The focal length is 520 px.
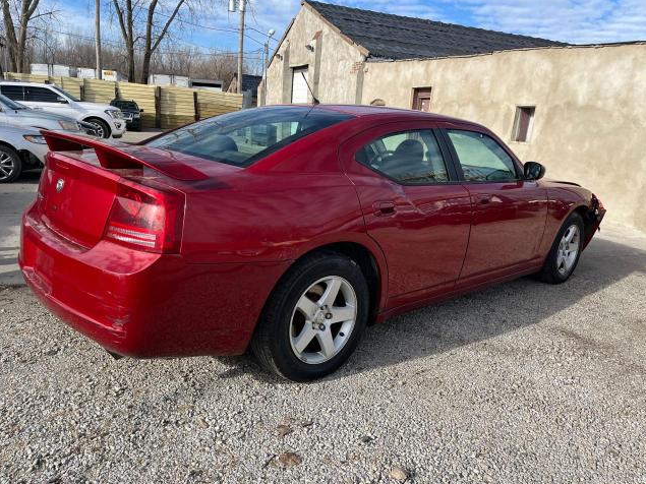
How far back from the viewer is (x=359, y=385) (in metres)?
2.91

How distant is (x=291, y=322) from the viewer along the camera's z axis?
106 inches

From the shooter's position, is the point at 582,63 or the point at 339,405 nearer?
the point at 339,405

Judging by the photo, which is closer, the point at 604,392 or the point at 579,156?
the point at 604,392

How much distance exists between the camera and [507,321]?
4006mm

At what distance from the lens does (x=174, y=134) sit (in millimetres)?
3524

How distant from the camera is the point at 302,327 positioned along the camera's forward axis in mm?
2871

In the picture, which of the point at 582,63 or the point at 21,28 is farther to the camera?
the point at 21,28

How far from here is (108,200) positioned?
239 centimetres

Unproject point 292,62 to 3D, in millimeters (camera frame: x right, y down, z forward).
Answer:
(-1091, -6418, 18563)

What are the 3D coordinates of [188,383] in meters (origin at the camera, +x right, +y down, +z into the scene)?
(-0.72, 0.76, 2.80)

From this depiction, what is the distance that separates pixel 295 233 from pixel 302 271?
0.21m

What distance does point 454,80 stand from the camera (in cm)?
1118

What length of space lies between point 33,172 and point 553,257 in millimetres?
9470

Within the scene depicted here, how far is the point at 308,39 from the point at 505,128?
930cm

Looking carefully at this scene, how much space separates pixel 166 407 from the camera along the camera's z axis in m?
2.58

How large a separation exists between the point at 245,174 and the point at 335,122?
2.66 ft

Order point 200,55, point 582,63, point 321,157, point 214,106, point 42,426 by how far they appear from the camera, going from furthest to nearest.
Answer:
point 200,55
point 214,106
point 582,63
point 321,157
point 42,426

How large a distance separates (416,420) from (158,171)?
1748 mm

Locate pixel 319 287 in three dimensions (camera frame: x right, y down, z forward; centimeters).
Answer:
(-2, 25, 284)

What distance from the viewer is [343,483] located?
216 centimetres

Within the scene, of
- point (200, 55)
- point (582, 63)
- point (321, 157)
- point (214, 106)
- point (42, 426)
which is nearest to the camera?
point (42, 426)

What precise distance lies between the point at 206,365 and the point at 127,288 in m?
0.95
